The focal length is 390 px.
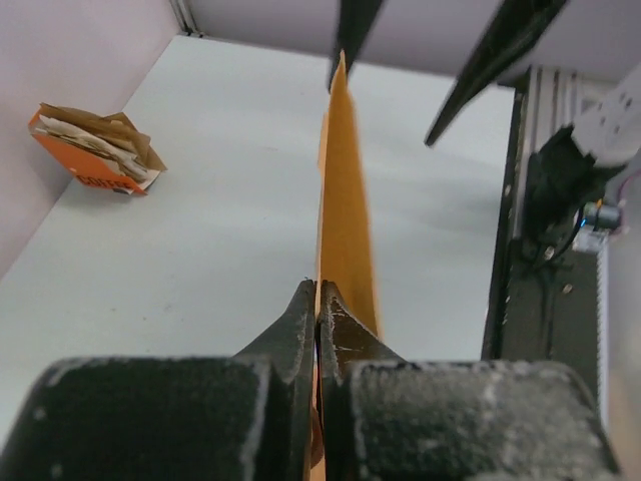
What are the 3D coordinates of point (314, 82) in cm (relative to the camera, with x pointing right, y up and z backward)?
(-1.7, 30.6, -74.3)

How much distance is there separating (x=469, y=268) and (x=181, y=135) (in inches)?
21.12

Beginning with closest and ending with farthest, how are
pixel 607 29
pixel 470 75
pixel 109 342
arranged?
1. pixel 470 75
2. pixel 109 342
3. pixel 607 29

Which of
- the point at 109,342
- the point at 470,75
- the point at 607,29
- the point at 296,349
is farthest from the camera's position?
the point at 607,29

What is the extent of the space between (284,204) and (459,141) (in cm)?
31.6

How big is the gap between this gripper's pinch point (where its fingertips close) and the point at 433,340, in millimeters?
412

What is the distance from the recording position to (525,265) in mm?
554

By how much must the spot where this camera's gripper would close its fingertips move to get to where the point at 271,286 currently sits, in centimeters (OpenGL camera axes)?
(-7.3, -4.4, -41.4)

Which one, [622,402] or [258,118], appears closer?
[622,402]

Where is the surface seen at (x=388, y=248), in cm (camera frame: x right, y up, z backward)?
(9.5, -0.7, -58.1)

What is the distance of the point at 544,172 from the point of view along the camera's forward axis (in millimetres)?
523

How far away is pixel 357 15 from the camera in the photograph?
192 millimetres

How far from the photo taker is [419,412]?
0.105 ft

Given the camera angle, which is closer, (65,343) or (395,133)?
(65,343)

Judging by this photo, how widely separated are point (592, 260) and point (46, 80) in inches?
33.57

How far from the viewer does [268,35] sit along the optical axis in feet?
2.77

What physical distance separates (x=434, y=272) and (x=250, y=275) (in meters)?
0.27

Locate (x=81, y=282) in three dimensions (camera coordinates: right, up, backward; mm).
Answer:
(-363, -58, -582)

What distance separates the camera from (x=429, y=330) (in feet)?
1.72

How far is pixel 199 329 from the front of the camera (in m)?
0.54

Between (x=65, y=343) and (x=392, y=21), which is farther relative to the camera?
(x=392, y=21)

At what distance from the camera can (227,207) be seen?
0.63m

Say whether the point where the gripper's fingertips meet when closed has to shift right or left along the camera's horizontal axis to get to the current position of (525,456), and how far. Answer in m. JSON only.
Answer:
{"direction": "right", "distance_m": 0.017}

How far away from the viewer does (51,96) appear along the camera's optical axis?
607 millimetres

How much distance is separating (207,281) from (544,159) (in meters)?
0.49

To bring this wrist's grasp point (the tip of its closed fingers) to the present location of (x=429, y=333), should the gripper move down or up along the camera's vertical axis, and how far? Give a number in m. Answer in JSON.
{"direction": "down", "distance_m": 0.102}

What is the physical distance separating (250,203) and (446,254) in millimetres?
312
